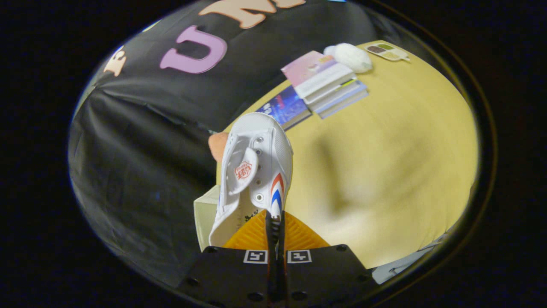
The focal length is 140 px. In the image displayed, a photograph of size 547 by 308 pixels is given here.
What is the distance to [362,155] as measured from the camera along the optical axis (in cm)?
26.4

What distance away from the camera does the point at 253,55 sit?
18.50 inches

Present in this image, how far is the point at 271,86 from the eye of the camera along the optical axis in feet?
2.20

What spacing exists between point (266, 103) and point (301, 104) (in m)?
0.17

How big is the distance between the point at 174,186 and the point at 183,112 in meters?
0.48

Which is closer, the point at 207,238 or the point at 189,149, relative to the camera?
the point at 207,238

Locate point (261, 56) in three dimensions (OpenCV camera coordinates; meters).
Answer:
(-0.070, -0.556, 0.485)

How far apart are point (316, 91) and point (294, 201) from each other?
312 mm

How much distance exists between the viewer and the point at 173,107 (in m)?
0.60

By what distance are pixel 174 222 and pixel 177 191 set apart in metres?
0.19

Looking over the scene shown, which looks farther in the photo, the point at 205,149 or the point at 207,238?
the point at 205,149

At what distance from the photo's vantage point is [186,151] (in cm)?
68.1

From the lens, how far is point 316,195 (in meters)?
0.30

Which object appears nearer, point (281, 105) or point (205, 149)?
point (281, 105)

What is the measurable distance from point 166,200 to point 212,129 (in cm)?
56.8

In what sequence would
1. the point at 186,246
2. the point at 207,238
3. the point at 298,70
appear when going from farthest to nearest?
the point at 186,246 > the point at 298,70 > the point at 207,238

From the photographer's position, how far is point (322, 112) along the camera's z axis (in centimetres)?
34.0

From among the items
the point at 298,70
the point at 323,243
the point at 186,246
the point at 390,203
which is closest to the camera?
the point at 323,243

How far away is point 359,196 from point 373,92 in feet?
1.05

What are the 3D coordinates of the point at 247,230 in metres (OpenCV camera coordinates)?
(-0.024, 0.067, 0.099)

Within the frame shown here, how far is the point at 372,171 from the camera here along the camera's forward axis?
0.24 metres

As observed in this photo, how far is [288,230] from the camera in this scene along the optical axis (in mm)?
102

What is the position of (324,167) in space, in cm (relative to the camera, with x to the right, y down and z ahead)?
(11.3, 2.1, 31.5)
